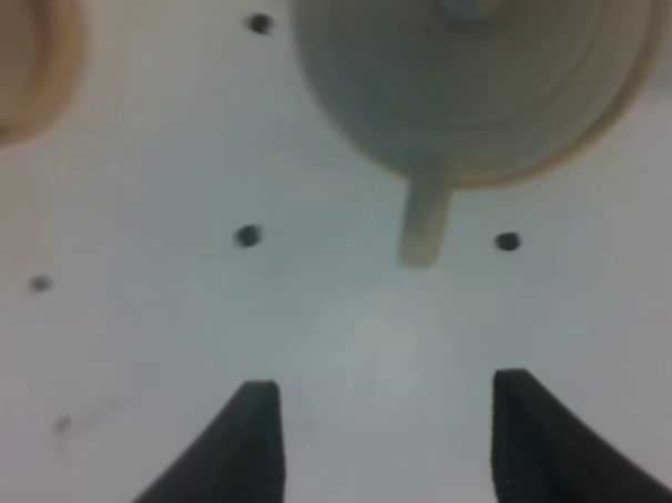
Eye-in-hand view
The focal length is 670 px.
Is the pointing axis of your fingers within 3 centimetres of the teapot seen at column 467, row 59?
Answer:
No.
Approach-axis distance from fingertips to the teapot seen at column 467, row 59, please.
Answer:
11.9 centimetres.
